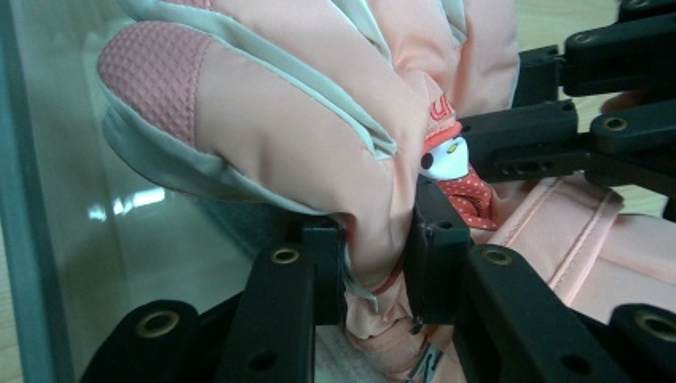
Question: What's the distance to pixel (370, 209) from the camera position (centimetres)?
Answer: 8.1cm

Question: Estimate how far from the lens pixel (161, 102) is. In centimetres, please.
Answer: 6.8cm

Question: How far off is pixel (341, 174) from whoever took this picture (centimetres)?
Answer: 7.7cm

